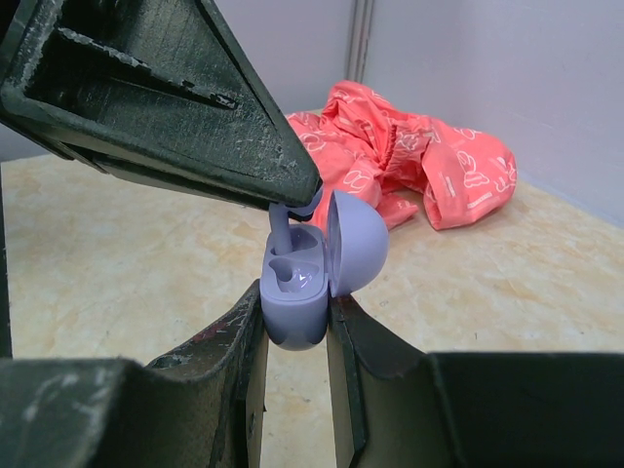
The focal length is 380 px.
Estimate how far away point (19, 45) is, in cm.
9.3
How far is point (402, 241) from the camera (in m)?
0.471
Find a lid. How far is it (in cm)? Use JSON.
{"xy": [356, 228], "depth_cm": 11.0}
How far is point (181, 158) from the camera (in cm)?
10.4
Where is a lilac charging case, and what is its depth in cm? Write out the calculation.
Location: (306, 267)
Opposite edges: (312, 346), (334, 191)
Size in the image = sqrt((334 - 312)**2 + (346 - 191)**2) = 157 px
True size ~ 5.0 cm
Distance = focal length * true size / size in the image = 380 * 5.0 / 157 = 12.1 cm
